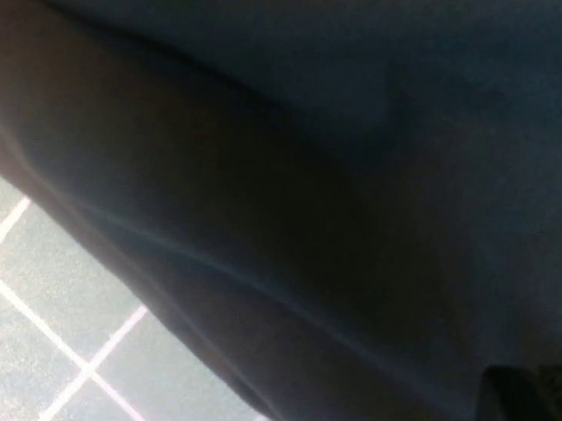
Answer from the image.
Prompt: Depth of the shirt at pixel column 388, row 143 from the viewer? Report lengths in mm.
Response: 172 millimeters

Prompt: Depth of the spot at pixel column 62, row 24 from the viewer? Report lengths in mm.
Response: 181 millimeters

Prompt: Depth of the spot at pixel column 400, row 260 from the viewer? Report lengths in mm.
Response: 173 millimeters

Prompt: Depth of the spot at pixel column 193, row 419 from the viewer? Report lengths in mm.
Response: 206 millimeters

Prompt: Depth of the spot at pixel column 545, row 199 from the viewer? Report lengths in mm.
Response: 162 millimeters

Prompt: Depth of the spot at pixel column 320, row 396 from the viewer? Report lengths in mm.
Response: 174 millimeters

